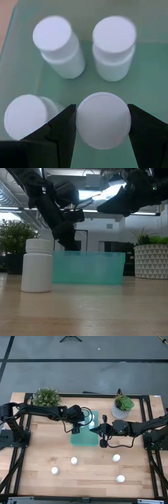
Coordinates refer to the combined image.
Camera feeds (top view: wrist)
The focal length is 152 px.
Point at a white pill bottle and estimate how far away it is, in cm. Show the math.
Location: (102, 118)
Edge pixels: (103, 92), (103, 149)
Span in pixels = 149 - 92 = 57 px
Real span ≈ 3.5 cm
Distance = focal length · real span / span in pixels = 152 · 3.5 / 57 = 9.3 cm
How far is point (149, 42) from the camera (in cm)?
19.0
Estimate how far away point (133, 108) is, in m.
0.097
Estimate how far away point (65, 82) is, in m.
0.193
